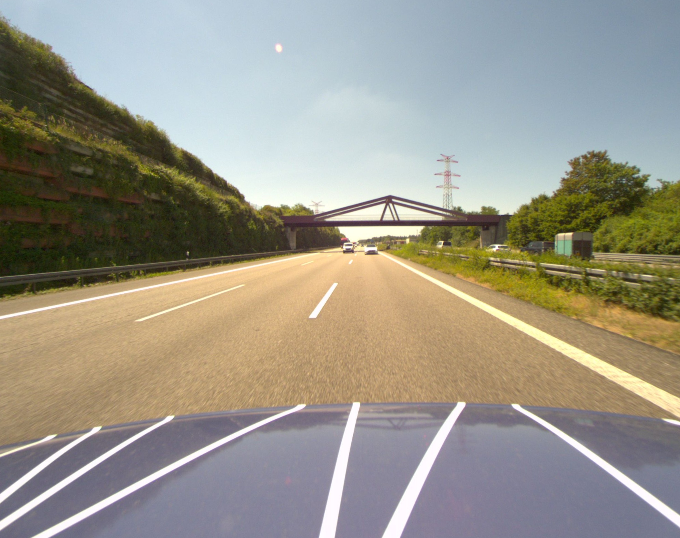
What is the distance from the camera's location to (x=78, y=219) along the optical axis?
1773cm

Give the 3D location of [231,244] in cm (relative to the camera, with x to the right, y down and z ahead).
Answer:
(-1214, -288, 3554)

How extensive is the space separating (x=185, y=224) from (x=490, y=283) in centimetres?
2444

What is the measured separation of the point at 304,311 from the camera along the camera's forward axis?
7.92 meters

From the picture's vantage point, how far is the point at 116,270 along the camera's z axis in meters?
15.9

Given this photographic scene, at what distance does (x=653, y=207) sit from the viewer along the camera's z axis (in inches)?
1235

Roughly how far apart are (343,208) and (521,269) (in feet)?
182

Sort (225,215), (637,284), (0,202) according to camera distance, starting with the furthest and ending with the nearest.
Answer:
(225,215)
(0,202)
(637,284)

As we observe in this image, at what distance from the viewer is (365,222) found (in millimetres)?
64293

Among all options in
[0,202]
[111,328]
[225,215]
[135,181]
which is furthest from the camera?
[225,215]

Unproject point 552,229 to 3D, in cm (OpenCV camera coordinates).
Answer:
(3066, -573, 4259)

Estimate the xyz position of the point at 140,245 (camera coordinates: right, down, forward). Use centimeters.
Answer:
(-1348, -168, 2177)

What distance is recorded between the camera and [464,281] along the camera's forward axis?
12.3 m

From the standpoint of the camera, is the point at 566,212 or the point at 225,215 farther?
the point at 566,212

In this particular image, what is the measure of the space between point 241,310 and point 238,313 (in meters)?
0.23

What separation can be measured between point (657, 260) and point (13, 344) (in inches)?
1584

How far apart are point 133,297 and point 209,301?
351cm

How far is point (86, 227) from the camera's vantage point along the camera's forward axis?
17985 millimetres

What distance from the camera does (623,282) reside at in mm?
6157

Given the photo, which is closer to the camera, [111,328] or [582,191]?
[111,328]

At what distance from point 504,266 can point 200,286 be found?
1268 cm

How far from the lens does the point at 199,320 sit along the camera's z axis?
7.49 m

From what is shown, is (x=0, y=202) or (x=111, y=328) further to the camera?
(x=0, y=202)
